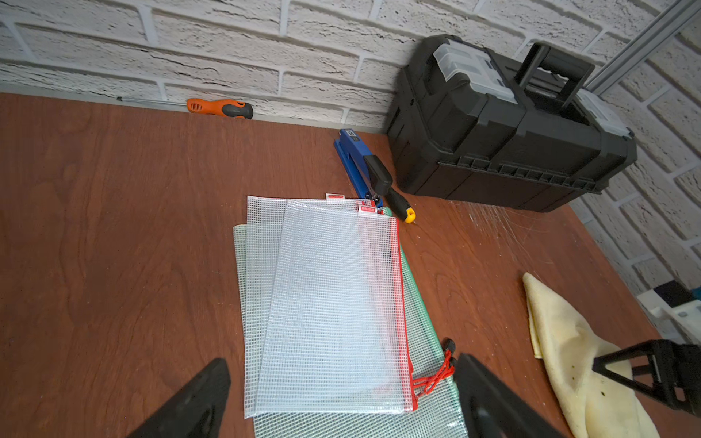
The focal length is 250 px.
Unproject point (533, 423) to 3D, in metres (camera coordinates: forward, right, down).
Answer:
(0.061, 0.047, 0.047)

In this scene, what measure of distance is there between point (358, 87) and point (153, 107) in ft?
1.194

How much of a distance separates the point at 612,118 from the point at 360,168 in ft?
1.631

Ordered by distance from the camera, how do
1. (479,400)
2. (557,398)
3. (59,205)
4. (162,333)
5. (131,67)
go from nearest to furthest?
1. (479,400)
2. (162,333)
3. (59,205)
4. (557,398)
5. (131,67)

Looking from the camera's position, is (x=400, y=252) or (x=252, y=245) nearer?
(x=252, y=245)

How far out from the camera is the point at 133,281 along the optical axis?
26.5cm

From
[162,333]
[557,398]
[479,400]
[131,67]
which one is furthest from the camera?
[131,67]

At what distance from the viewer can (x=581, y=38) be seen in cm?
50.9

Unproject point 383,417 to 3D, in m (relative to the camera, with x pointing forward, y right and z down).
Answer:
(0.271, 0.040, 0.203)

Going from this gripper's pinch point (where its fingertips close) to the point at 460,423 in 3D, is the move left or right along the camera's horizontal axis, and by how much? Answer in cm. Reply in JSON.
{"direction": "right", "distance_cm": 13.4}

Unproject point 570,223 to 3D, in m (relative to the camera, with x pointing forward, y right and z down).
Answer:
(0.567, 0.518, 0.005)

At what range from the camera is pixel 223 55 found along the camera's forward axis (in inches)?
15.89

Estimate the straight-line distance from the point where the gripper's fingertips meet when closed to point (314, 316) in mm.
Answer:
215

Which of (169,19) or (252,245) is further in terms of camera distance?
(169,19)

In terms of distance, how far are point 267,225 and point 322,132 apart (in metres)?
0.225

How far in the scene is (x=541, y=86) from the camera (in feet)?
1.437

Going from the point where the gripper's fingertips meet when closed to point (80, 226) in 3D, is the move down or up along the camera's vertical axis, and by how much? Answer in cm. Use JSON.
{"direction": "up", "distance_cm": 4.6}

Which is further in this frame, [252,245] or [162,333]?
[252,245]

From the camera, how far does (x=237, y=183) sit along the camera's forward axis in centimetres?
36.2

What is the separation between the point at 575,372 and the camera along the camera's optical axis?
35.7 cm

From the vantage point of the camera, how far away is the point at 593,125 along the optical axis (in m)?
0.417

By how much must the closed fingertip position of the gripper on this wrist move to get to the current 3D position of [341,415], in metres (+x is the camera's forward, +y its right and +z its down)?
(0.166, -0.006, 0.143)

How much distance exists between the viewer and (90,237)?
0.274 meters

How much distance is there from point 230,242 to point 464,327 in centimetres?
34.4

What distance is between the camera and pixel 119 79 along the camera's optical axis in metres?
0.390

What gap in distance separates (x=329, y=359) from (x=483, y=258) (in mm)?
316

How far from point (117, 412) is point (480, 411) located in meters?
0.296
